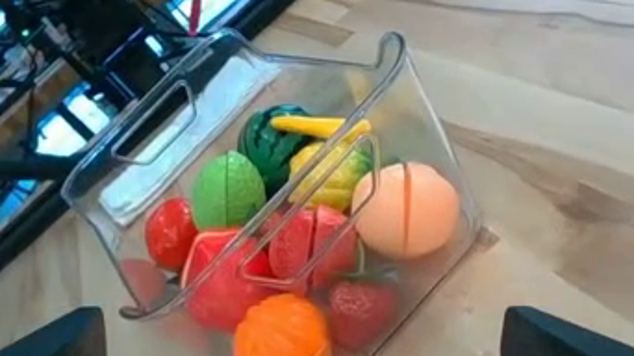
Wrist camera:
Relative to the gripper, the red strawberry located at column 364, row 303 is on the right.
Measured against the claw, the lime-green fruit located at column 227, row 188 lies left.
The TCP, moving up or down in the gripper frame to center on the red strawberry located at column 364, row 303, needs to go 77 mm down.
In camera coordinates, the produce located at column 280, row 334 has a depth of 277 mm.
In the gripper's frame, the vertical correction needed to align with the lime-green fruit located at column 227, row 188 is 51 mm down.
